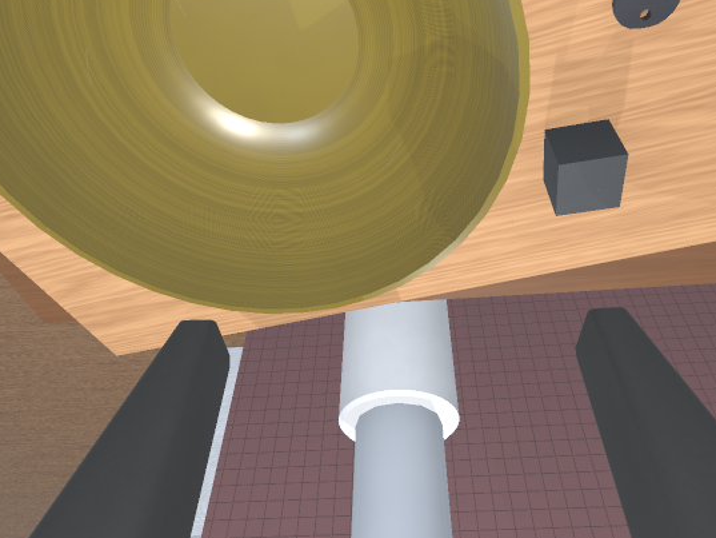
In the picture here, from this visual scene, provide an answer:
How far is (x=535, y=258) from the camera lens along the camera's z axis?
0.963 ft

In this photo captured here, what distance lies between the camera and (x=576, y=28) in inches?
8.10

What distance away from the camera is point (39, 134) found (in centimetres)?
19.8

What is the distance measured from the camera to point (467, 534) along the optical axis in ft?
1.788

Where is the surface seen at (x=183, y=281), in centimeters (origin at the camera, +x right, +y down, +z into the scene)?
(-7.3, 0.5, 22.6)

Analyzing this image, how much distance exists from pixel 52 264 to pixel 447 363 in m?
0.266

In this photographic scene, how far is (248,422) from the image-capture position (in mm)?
673

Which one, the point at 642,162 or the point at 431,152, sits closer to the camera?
the point at 431,152

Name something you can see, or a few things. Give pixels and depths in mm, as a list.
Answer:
- bowl (246, 116): 234 mm
- cube (584, 167): 218 mm

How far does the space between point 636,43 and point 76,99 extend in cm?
21.8

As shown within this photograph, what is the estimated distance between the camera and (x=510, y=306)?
29.55 inches

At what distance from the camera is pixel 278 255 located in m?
0.240

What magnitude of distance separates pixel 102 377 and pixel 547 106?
191.4 cm

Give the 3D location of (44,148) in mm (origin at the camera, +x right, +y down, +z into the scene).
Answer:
(-114, -44, 200)

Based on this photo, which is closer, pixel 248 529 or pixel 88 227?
pixel 88 227

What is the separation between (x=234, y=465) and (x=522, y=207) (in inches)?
19.99

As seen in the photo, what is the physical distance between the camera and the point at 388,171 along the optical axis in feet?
0.748

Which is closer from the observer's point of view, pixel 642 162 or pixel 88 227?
pixel 88 227
